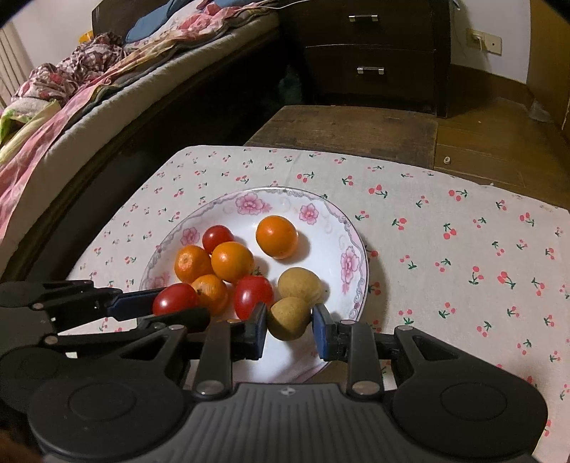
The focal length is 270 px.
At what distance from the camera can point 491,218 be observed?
0.635 ft

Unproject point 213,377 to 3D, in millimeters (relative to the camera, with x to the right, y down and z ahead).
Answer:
(-19, 33, 61)

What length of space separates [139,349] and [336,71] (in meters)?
0.996

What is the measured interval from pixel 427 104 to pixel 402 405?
0.996m

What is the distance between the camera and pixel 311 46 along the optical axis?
0.730 m

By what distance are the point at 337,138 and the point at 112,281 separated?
0.347m

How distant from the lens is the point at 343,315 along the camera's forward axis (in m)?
0.162

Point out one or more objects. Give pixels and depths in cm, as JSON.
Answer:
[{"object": "cherry-print cloth", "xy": [463, 249], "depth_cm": 18.9}, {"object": "tan longan", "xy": [300, 283], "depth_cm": 17.9}, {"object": "dark drawer cabinet", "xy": [371, 53], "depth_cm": 67.6}, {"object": "white flowered plate", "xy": [356, 249], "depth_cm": 18.0}, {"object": "low wooden bench", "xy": [349, 128], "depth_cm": 35.5}]

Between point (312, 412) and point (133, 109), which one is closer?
point (312, 412)

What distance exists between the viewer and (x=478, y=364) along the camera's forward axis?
5.7 cm

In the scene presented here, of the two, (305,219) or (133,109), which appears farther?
(133,109)

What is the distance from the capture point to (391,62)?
0.673 metres

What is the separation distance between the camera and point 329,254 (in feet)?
0.678

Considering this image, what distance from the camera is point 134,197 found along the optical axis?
35.8cm

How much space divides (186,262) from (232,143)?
1.700ft

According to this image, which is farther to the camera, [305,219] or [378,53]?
[378,53]

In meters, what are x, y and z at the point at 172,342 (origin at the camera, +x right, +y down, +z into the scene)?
(-0.037, 0.030, 0.076)

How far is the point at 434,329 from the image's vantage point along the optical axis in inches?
6.41
